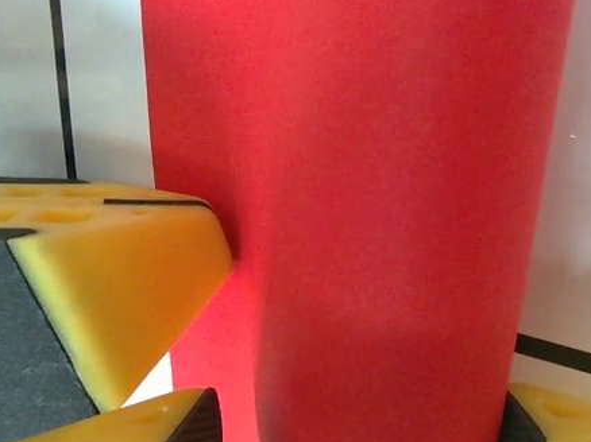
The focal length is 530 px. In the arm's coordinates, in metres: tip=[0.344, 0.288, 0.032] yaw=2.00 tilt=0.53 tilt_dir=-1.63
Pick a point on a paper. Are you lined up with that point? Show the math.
Paper: at (369, 89)
Going straight down, the gripper lands at: (352, 412)
Offset right in the image ≈ 0.007 m
Offset up in the image ≈ 0.055 m
Image right, in the arm's axes = (cos(yaw), sin(yaw)) = (cos(2.00), sin(2.00)) = (-0.416, 0.909)
Image up, in the arm's axes = (-sin(yaw), cos(yaw)) = (-0.909, -0.416)
Move = offset right × image right + offset up × image up = 0.007 × (-0.416, 0.909) + 0.055 × (-0.909, -0.416) = (-0.053, -0.017) m
Target = tip + move = (0.344, 0.288) + (-0.053, -0.017) = (0.291, 0.271) m
Length of the move = √((-0.053)² + (-0.017)²) = 0.056 m
Lined up (within 0.02 m)? 0.056 ≥ 0.02, so no
